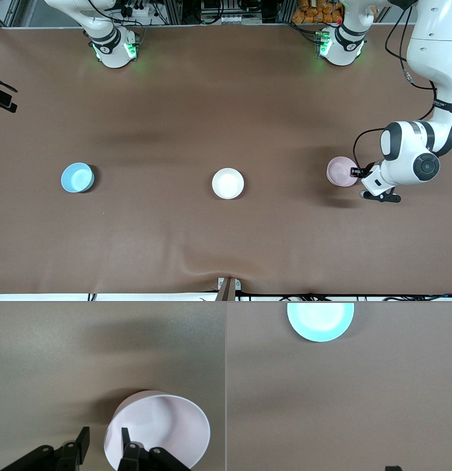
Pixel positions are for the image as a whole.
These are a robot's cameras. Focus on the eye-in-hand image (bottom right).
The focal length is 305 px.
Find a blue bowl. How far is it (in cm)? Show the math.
Position in the image: (320, 307)
Opposite edges: (286, 308), (354, 308)
Span in the image = 354 - 286 = 68 px
Actual span: about 12.5 cm
Depth = focal length * actual span / span in the image = 305 * 12.5 / 68 = 56.1 cm
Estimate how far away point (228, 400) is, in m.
0.628
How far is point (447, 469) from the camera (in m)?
0.648
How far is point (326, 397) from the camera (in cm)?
62.3
